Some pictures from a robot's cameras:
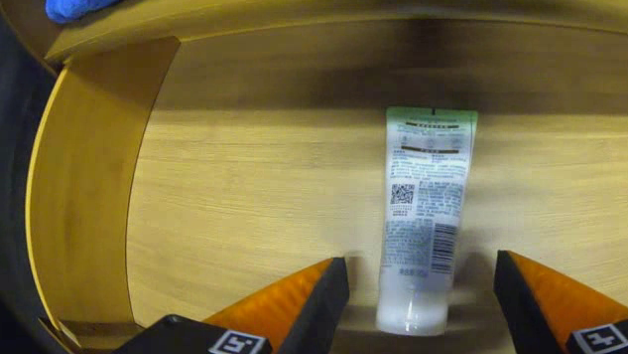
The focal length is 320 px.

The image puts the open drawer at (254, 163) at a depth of 23.1 cm.
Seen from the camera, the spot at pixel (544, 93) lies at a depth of 17.3 cm.
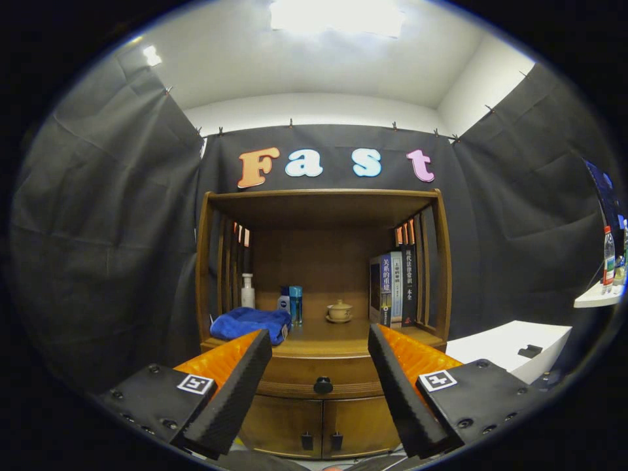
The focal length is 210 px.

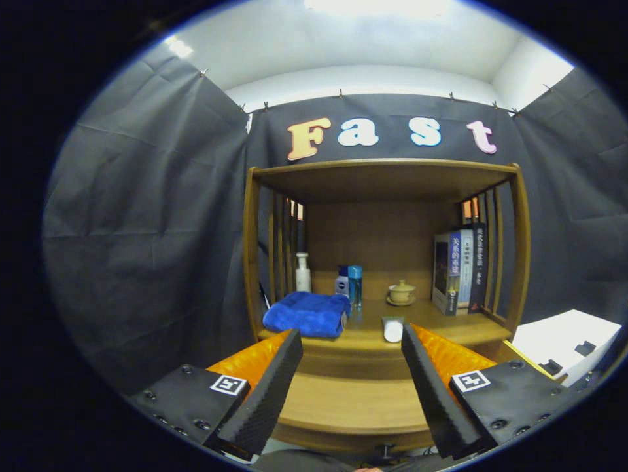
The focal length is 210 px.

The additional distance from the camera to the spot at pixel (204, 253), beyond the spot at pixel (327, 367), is 50.6 cm.
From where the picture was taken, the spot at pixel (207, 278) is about 91.2 cm away.
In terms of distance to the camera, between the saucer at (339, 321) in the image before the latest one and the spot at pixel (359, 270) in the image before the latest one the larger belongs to the spot at pixel (359, 270) in the image before the latest one.
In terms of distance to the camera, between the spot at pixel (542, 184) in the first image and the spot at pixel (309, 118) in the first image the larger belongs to the spot at pixel (309, 118) in the first image.
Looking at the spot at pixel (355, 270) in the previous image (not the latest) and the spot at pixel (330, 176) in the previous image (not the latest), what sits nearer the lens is the spot at pixel (355, 270) in the previous image (not the latest).
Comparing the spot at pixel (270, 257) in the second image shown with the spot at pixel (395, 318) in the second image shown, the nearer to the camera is the spot at pixel (395, 318) in the second image shown.
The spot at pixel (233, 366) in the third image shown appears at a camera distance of 8.7 cm.
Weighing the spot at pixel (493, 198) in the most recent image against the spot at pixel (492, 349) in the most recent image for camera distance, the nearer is the spot at pixel (492, 349) in the most recent image.
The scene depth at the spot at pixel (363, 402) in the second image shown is 30.1 cm.
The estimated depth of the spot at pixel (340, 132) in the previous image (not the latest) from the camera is 146.9 cm.
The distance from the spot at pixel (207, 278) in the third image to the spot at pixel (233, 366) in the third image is 96.2 cm.
